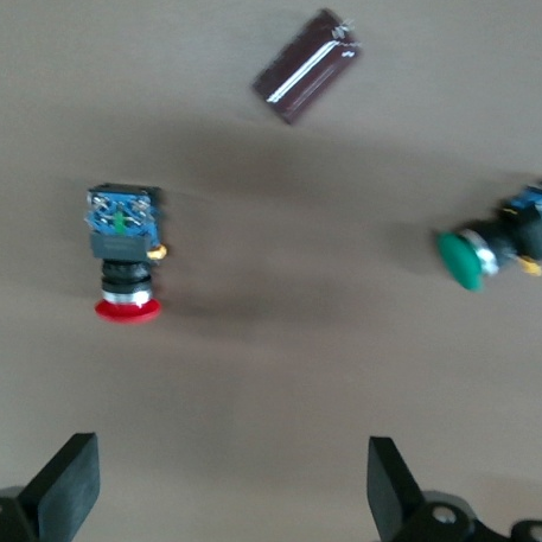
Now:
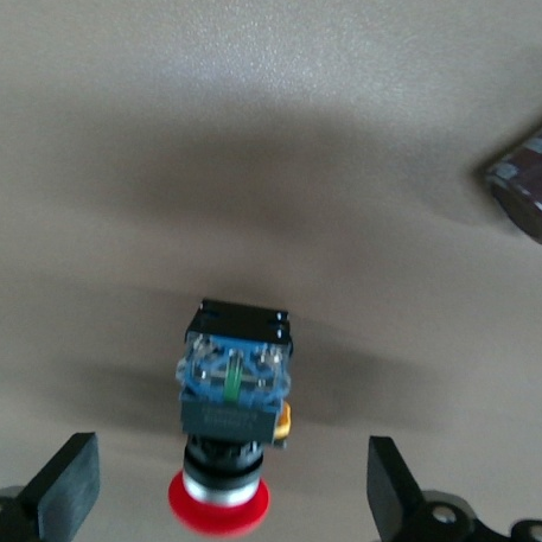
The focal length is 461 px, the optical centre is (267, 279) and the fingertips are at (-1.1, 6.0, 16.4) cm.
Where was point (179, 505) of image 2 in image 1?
[101, 309]
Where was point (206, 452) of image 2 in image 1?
[110, 269]
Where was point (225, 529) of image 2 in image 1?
[130, 319]
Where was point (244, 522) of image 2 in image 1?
[141, 315]
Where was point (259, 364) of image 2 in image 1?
[132, 209]
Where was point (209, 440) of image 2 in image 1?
[110, 261]
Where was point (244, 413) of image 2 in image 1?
[128, 240]
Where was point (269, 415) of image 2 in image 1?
[143, 241]
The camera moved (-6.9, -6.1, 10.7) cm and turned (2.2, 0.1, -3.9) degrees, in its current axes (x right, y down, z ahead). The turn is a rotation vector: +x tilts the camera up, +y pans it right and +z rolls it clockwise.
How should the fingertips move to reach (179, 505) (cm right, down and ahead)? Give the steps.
In image 1: (101, 309)
Lens distortion: small
With the camera's turn undone = (101, 309) rotated by (-2.2, -0.1, 3.9) degrees = (97, 315)
Parallax in y = 315 - 505 = -190 px
Pixels from centre = 315 - 279 = 36 px
Depth = (focal length * move down - pixels from centre * move ahead) / parallax = (461 * (-6.1) - 36 * 10.7) / (-190) = (-2812.1 - 385.2) / (-190) = -3197.3 / (-190) = 16.8 cm
Right of the camera = (x - centre x) * depth / focal length = (179 - 267) * 16.8 / 461 = -3.2 cm
Down from the camera = (y - centre y) * depth / focal length = (505 - 279) * 16.8 / 461 = 8.2 cm
From the fingertips = (right, down, depth) - fingertips = (-3.2, 8.2, 16.8) - (-1.1, 6.0, 16.4) = (-2.1, 2.2, 0.4) cm
Would the fingertips close on that exact spot? no
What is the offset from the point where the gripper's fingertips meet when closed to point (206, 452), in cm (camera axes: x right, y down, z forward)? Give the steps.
In image 1: (110, 269)
Lens distortion: small
With the camera's turn undone = (110, 269) rotated by (-2.2, -0.1, 3.9) degrees = (110, 276)
Parallax in y = 276 - 452 = -176 px
Pixels from centre = 276 - 279 = -3 px
Depth = (focal length * move down - pixels from centre * move ahead) / parallax = (461 * (-6.1) - (-3) * 10.7) / (-176) = (-2812.1 - (-32.1)) / (-176) = -2780 / (-176) = 15.8 cm
Right of the camera = (x - centre x) * depth / focal length = (206 - 267) * 15.8 / 461 = -2.1 cm
Down from the camera = (y - centre y) * depth / focal length = (452 - 279) * 15.8 / 461 = 5.9 cm
From the fingertips = (right, down, depth) - fingertips = (-2.1, 5.9, 15.8) - (-1.1, 6.0, 16.4) = (-1.0, -0.1, -0.6) cm
Would the fingertips close on that exact spot? yes
